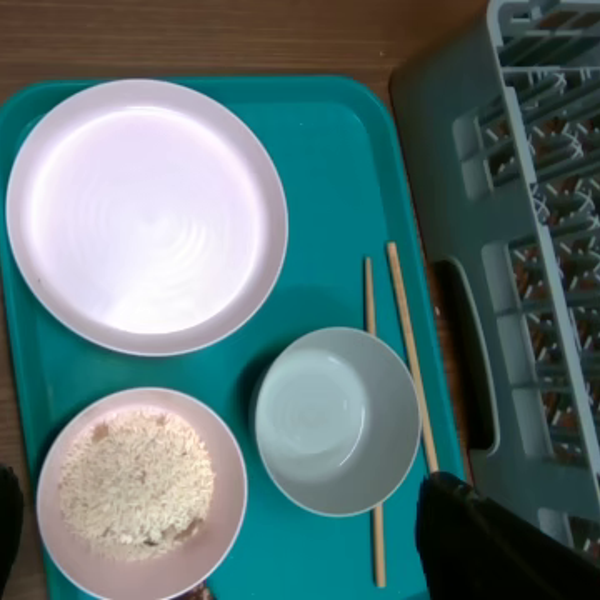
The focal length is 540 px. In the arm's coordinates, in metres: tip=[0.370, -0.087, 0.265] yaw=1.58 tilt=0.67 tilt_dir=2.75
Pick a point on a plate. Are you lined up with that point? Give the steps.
Plate: at (147, 215)
Where the gripper would land, going straight down: (98, 415)
Offset right in the image: about 0.029 m
Offset up in the image: about 0.133 m
Image right, in the arm's axes = (cos(yaw), sin(yaw)) = (cos(1.58), sin(1.58)) = (-0.009, 1.000)
Image up, in the arm's axes = (-sin(yaw), cos(yaw)) = (-1.000, -0.009)
Move = offset right * image right + offset up * image up = 0.029 * (-0.009, 1.000) + 0.133 * (-1.000, -0.009) = (-0.133, 0.028) m
New position = tip + move = (0.370, -0.087) + (-0.133, 0.028) = (0.237, -0.059) m
Length of the move = sqrt((-0.133)^2 + 0.028^2) = 0.136 m
Lined up (within 0.02 m)? 0.136 >= 0.02, so no
